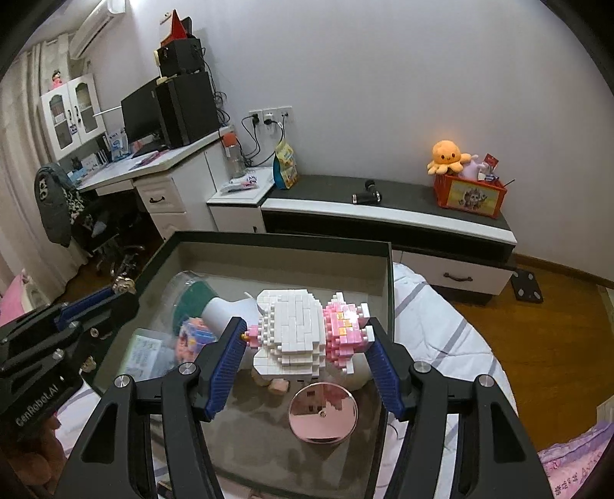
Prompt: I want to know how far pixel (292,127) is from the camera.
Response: Around 41.9 inches.

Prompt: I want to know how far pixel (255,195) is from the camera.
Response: Around 41.0 inches.

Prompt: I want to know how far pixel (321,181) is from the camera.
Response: Around 45.0 inches.

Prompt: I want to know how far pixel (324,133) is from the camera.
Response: Around 41.0 inches.

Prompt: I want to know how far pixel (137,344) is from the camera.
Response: Around 7.4 inches.

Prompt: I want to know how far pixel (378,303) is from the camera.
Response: Around 9.4 inches.

